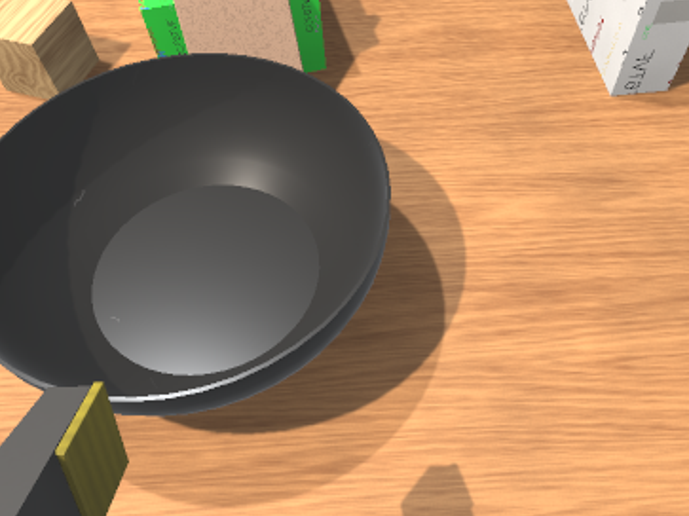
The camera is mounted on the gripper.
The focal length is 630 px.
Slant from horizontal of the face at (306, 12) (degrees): 90°
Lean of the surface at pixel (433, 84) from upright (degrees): 90°
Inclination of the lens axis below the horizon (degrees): 55°
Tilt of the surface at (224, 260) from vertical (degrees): 90°
